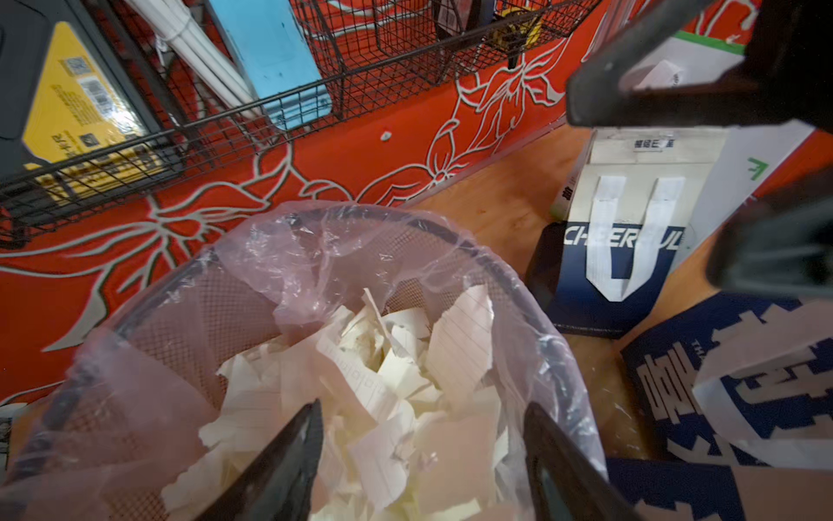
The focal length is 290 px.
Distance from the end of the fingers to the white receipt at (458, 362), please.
9.2 centimetres from the fingertips.
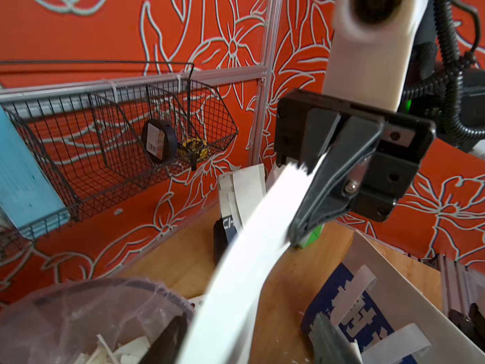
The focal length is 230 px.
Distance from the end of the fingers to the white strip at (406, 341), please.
30.2 centimetres from the fingertips.
